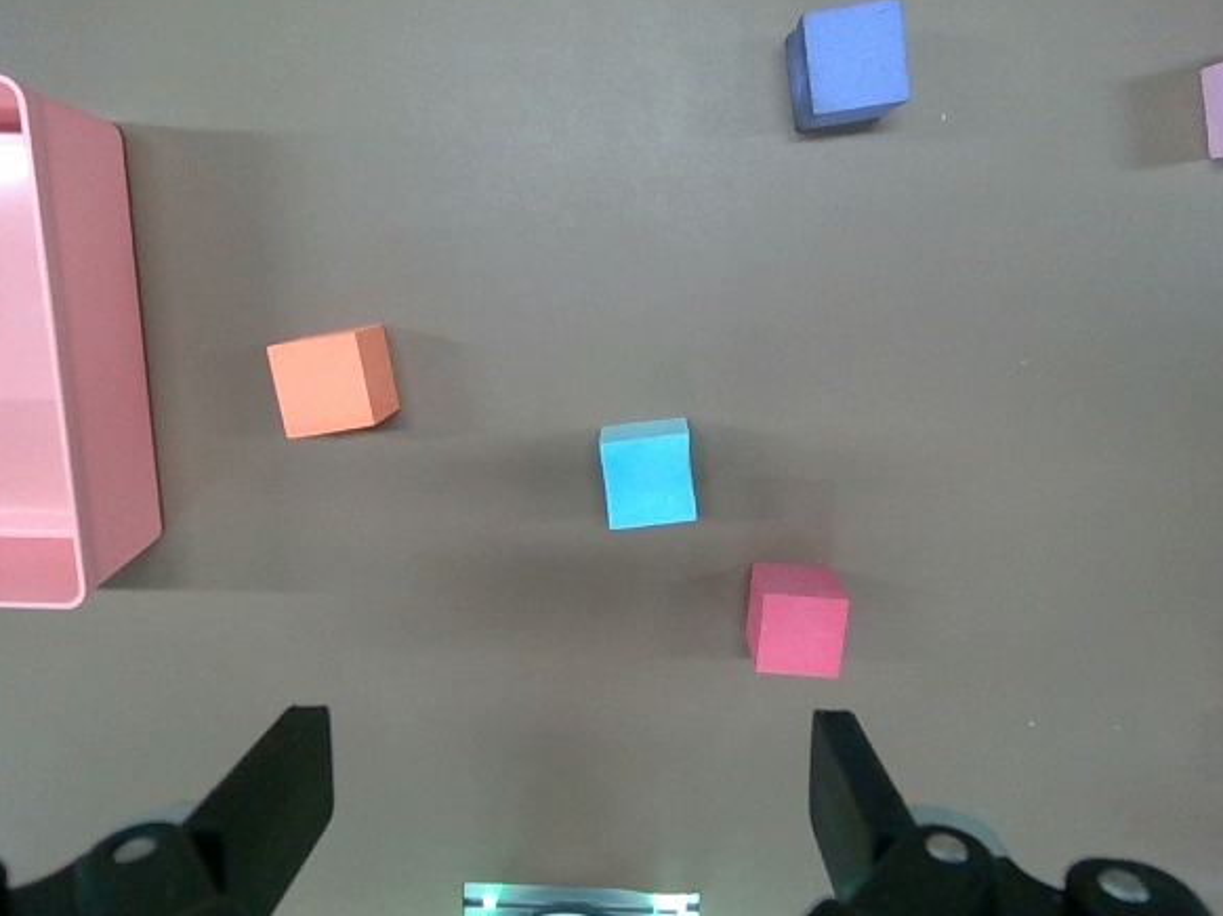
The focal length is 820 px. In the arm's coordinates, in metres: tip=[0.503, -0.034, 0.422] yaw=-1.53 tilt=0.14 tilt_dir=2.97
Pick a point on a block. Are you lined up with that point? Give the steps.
Block: at (333, 379)
Spot straight below the gripper: (629, 374)
Offset right in the image ≈ -0.190 m
Offset up in the image ≈ 0.010 m
Image right, in the arm's axes = (cos(yaw), sin(yaw)) = (cos(-1.53), sin(-1.53)) = (0.041, -0.999)
Image up, in the arm's axes = (-sin(yaw), cos(yaw)) = (0.999, 0.041)
Move = offset right · image right + offset up · image up = -0.190 · (0.041, -0.999) + 0.010 · (0.999, 0.041) = (0.002, 0.190) m
Target = tip + move = (0.503, -0.034) + (0.002, 0.190) = (0.505, 0.156) m
Distance to move = √(0.002² + 0.190²) = 0.190 m
Lined up (within 0.02 m)? 0.190 ≥ 0.02, so no
